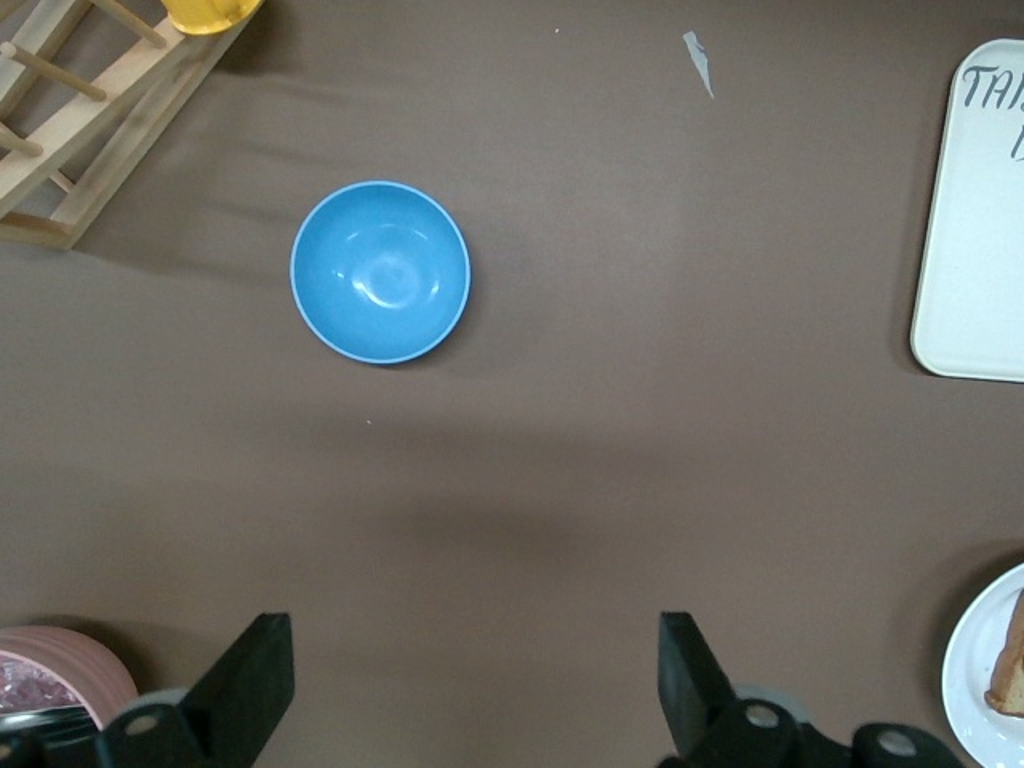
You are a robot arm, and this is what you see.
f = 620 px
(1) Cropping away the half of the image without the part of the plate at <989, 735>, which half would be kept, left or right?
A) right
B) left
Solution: A) right
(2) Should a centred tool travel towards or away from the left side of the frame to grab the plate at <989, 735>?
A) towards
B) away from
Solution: B) away from
